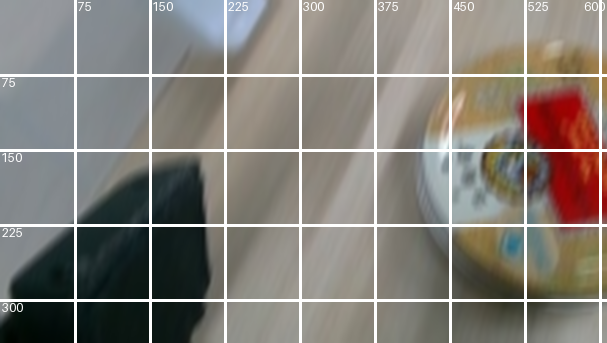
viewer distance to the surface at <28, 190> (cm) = 18.0
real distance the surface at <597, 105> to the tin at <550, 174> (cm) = 2.5
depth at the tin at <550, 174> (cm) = 14.2
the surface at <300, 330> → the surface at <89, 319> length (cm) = 9.6
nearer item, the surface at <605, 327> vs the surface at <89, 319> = surface at <89, 319>
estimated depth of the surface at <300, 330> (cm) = 15.7
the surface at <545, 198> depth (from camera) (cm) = 13.9
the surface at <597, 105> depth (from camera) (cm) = 14.8
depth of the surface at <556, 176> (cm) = 14.1
